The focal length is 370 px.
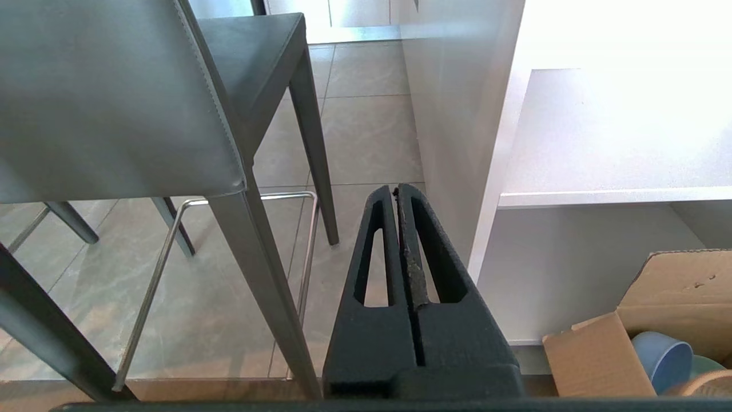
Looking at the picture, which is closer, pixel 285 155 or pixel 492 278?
pixel 492 278

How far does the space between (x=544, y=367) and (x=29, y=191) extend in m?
0.797

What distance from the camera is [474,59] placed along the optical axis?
39.2 cm

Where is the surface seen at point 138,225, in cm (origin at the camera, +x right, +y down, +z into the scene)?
(-60.9, 4.3, 100.6)

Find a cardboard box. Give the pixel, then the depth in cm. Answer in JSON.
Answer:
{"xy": [640, 326], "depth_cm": 55.3}

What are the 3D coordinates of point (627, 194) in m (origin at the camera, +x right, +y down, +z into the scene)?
(0.282, -0.016, 0.384)

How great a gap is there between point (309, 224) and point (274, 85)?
1.936 feet

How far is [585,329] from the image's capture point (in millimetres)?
544

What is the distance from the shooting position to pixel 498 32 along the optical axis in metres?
0.307

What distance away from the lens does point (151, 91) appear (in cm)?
26.5

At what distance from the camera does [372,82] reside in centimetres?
153.4

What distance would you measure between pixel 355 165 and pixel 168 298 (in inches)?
25.05

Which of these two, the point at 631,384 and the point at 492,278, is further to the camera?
the point at 492,278

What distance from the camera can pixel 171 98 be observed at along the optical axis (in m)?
0.270

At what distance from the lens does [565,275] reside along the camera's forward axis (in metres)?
0.688

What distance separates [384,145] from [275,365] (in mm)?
777

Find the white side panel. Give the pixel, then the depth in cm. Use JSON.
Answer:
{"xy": [457, 114], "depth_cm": 49.4}

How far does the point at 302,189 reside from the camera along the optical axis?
42.79 inches

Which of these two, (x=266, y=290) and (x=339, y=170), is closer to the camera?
(x=266, y=290)
